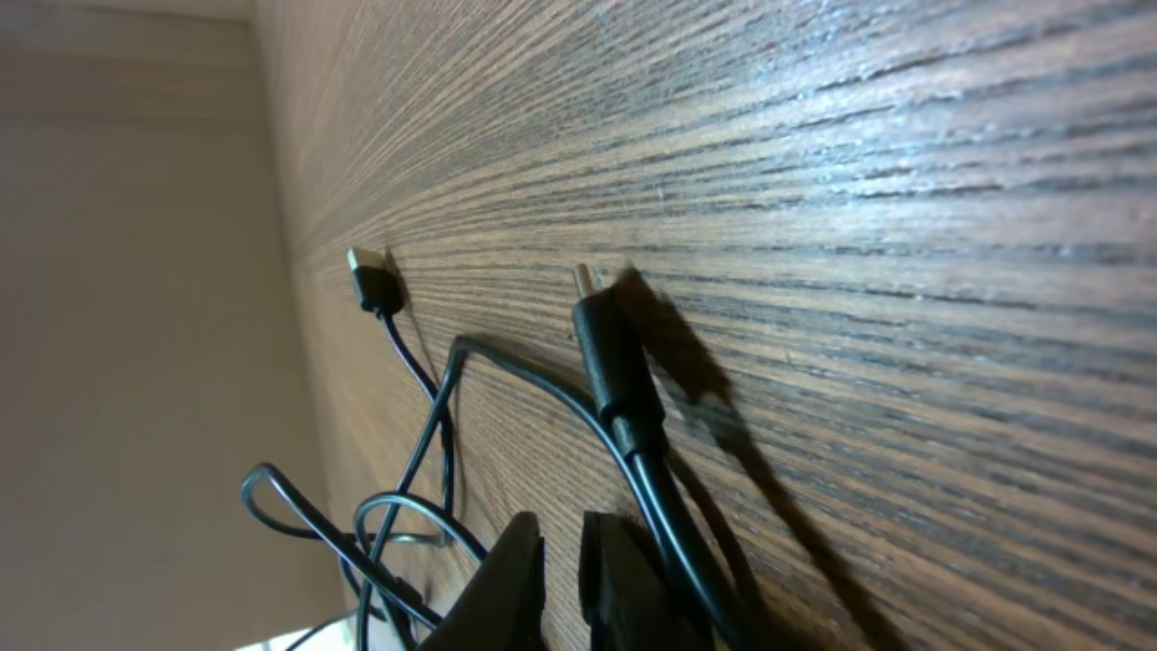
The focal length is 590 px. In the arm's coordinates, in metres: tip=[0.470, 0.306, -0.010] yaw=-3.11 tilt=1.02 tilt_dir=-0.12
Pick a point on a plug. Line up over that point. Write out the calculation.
Plug: pixel (375, 283)
Spot straight below the gripper: (606, 525)
Gap right in the image ≈ -0.133 m
Gap up in the image ≈ 0.016 m
Image right, in the arm's axes = (cos(yaw), sin(yaw)) = (cos(-3.11), sin(-3.11)) = (-1.000, -0.032)
Image up, in the arm's axes = (-sin(yaw), cos(yaw)) = (0.032, -1.000)
Move = gap right × image right + gap up × image up = -0.133 × (-1.000, -0.032) + 0.016 × (0.032, -1.000) = (0.134, -0.012) m
Goal = tip + move = (0.470, 0.306) + (0.134, -0.012) = (0.604, 0.294) m
Distance to move = √(0.134² + (-0.012)²) = 0.135 m
Lined up already (within 0.02 m)? 0.135 ≥ 0.02, so no
